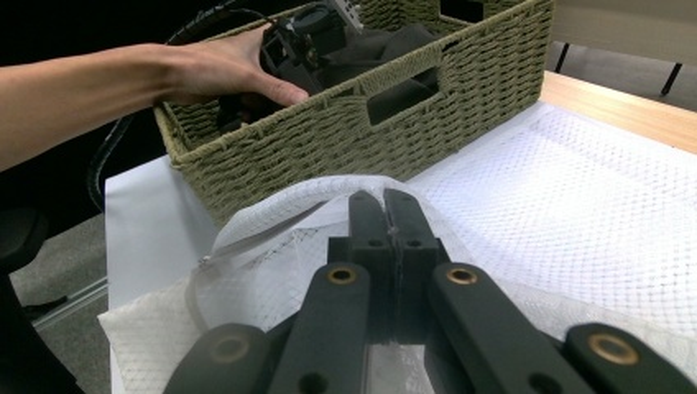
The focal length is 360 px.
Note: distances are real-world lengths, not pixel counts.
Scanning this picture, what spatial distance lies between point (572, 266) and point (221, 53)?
1.118ft

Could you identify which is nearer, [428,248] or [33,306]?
[428,248]

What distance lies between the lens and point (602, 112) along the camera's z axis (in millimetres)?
404

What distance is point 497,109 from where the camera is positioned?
1.248ft

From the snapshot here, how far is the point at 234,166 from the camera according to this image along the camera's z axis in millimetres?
261

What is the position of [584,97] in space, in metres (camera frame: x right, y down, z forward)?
(0.290, -0.123, 0.432)

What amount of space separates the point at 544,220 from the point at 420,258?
0.844ft

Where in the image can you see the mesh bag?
(576,214)

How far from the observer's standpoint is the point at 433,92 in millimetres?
337

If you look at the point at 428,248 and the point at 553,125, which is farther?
the point at 553,125

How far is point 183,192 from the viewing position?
1.367ft

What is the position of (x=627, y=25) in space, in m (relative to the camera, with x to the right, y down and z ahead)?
(0.987, -0.608, 1.245)

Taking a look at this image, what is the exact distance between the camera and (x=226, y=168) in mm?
258

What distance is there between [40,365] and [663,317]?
0.588m

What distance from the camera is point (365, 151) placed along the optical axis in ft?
1.042

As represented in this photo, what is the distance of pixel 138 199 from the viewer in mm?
424

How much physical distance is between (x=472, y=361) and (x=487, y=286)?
1.8 cm

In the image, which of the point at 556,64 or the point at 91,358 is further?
the point at 556,64
